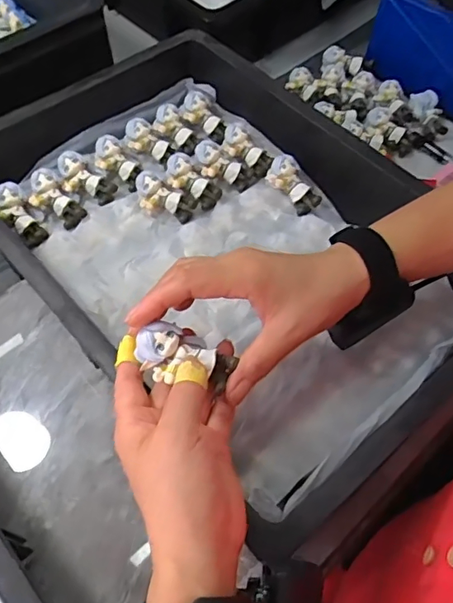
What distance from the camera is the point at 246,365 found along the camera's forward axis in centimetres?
31.9

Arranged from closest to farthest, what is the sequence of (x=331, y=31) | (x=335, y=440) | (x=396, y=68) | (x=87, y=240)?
1. (x=335, y=440)
2. (x=87, y=240)
3. (x=396, y=68)
4. (x=331, y=31)

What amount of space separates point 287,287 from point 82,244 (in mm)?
258

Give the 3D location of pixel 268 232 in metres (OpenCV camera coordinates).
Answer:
(0.041, -0.066, 0.503)

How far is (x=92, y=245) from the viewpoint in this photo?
1.644 feet

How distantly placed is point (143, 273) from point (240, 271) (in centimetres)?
17.9

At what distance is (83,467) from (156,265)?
0.19 metres

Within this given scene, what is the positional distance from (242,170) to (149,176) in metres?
0.10

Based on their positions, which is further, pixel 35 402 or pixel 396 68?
pixel 396 68

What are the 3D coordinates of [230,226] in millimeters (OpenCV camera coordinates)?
(4, -72, 504)

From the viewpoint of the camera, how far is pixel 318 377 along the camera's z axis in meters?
0.41

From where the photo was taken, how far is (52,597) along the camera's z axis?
357mm

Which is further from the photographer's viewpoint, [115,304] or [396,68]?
[396,68]

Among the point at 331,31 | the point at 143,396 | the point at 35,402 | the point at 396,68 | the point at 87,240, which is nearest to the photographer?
the point at 143,396

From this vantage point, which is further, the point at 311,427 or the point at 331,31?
the point at 331,31

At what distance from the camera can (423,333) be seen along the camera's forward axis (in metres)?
0.43

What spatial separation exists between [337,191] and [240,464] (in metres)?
0.29

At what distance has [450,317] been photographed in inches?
17.12

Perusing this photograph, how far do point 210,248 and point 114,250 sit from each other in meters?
0.09

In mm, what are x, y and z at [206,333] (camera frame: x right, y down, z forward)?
(-17, 28, 444)

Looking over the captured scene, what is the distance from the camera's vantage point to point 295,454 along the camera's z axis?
0.37 metres

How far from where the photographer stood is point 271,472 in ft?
1.22

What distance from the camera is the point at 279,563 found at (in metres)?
0.28
